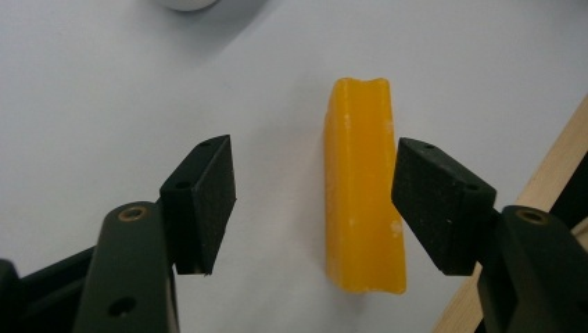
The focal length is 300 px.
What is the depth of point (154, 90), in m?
0.228
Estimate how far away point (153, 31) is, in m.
0.243
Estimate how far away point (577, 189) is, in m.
0.222
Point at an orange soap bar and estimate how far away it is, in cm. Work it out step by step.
Location: (366, 267)
Edge pixels: (354, 79), (367, 291)
Apparent size = sqrt((367 - 354)^2 + (291 - 79)^2) = 212 px
Real size: about 10.7 cm
Depth = focal length * real size / apparent size = 300 * 10.7 / 212 = 15.1 cm
